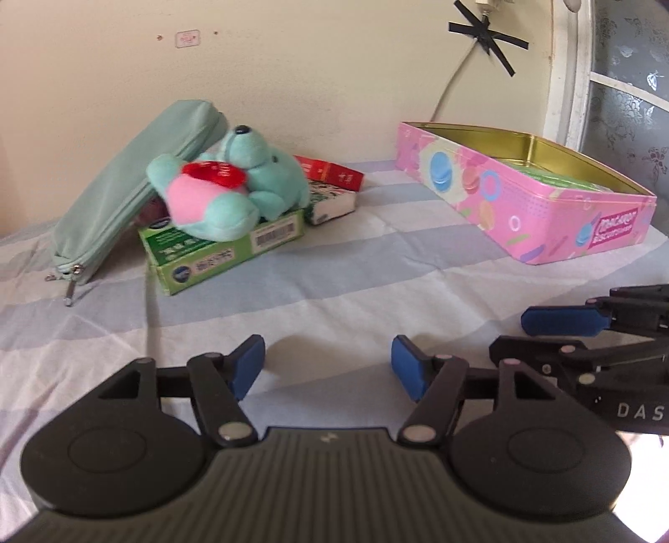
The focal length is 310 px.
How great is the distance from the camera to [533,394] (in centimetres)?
7.3

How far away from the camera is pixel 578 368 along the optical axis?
9.2cm

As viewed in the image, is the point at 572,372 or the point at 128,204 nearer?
the point at 572,372

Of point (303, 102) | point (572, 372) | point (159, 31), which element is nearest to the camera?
point (572, 372)

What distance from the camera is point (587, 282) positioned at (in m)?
0.204

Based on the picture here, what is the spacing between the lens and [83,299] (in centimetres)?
19.9

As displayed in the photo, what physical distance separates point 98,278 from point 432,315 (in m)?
0.269

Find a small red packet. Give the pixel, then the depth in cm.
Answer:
(330,171), 31.2 cm

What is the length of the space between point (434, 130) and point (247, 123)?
0.288 m

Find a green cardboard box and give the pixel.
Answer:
(225, 247)

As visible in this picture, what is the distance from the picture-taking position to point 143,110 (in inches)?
13.02

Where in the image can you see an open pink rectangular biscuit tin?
(531, 208)

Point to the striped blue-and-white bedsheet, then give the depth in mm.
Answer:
(334, 284), 213 mm

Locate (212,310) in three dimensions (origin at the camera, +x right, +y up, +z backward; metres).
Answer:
(-0.074, -0.026, -0.193)

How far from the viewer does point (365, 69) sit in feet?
1.313

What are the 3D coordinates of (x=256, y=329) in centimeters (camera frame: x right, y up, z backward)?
(-4.2, -3.6, -18.0)

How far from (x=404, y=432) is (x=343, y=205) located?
0.819 ft

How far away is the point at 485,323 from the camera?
0.586 ft

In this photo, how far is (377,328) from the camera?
180 millimetres

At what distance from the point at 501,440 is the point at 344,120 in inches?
18.50

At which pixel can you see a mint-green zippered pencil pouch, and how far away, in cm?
(138,183), 22.5 cm

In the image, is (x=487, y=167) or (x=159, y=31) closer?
(x=487, y=167)
